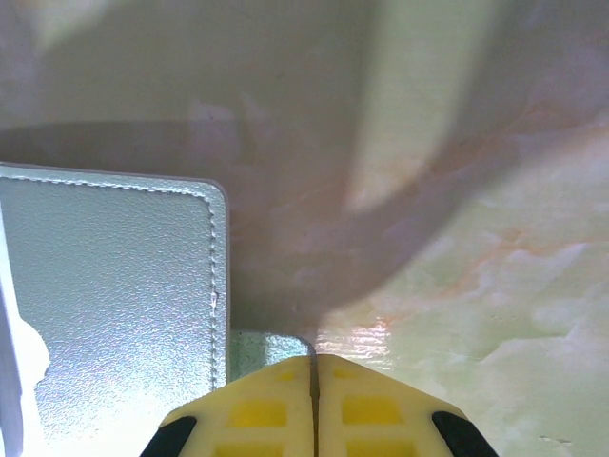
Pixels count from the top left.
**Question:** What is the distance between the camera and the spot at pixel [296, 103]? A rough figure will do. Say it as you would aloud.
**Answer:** ninety-seven millimetres

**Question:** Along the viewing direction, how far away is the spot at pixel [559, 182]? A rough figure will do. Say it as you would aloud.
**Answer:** one hundred millimetres

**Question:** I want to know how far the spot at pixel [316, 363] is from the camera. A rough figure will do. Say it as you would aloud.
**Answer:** eighty-five millimetres

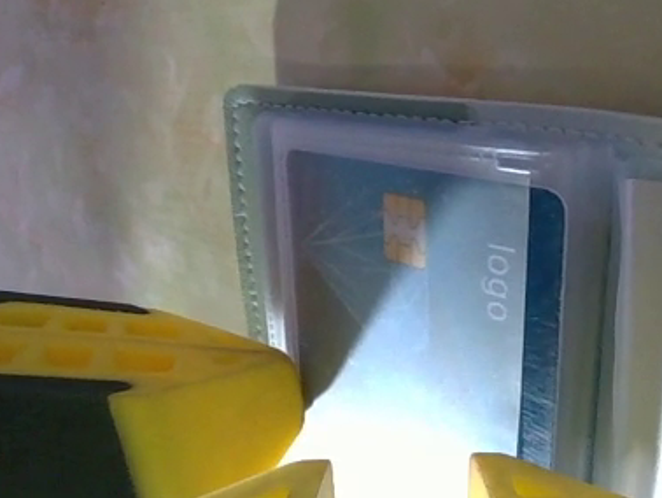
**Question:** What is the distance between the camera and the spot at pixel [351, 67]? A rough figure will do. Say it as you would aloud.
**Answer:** one hundred twenty-four millimetres

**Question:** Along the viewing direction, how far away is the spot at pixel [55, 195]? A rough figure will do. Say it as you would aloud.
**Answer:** two hundred forty-three millimetres

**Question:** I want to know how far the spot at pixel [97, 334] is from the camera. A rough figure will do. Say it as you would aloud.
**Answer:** one hundred thirty millimetres

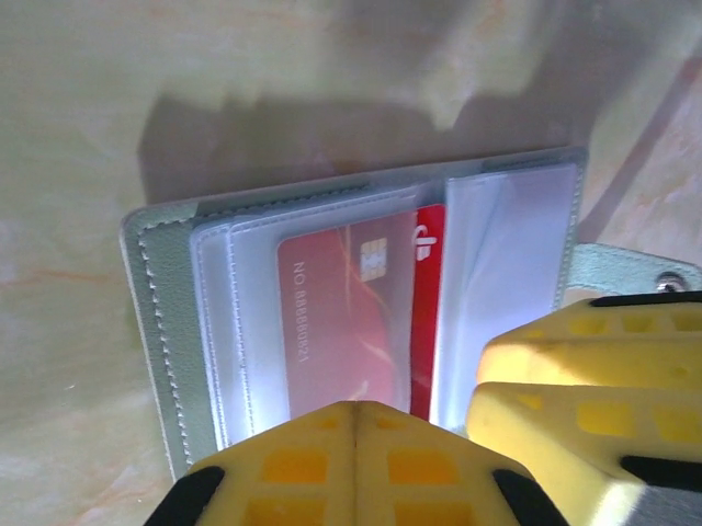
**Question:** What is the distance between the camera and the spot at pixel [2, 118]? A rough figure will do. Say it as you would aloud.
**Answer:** sixty-nine millimetres

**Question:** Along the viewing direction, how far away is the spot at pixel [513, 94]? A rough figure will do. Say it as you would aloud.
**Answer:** one hundred thirty-five millimetres

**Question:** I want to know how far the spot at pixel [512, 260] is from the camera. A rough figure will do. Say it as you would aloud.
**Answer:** one hundred forty-eight millimetres

